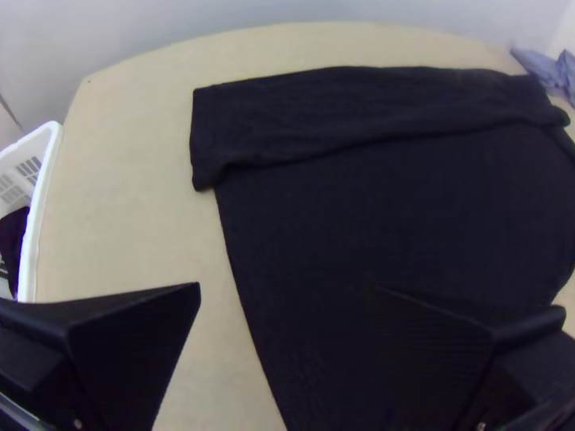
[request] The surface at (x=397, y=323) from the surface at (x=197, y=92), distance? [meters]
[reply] about 0.333 m
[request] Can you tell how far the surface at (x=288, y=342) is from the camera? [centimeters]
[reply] about 20.0 cm
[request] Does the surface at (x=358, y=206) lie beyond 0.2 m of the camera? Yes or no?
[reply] yes
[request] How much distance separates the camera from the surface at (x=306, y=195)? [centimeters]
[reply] about 25.3 cm
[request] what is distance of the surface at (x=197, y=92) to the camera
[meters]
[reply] about 0.309 m
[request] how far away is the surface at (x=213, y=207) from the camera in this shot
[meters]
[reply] about 0.252 m
